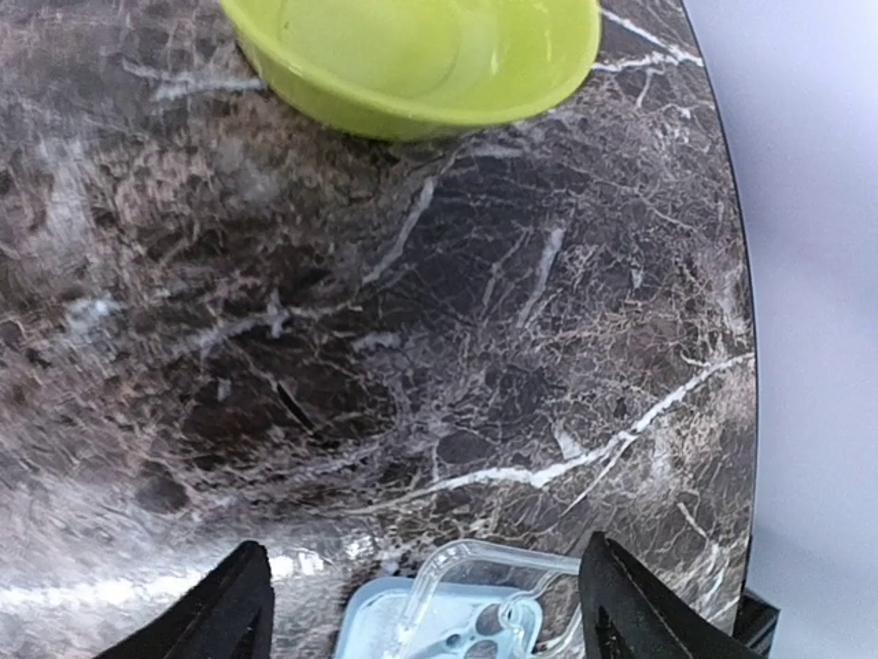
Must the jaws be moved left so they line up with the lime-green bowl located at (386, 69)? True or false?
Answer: True
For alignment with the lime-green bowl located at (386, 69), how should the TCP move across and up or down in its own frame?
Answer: 1.4 cm to the left; 10.5 cm up
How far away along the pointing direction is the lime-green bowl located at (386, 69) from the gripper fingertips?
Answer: 9.9 cm
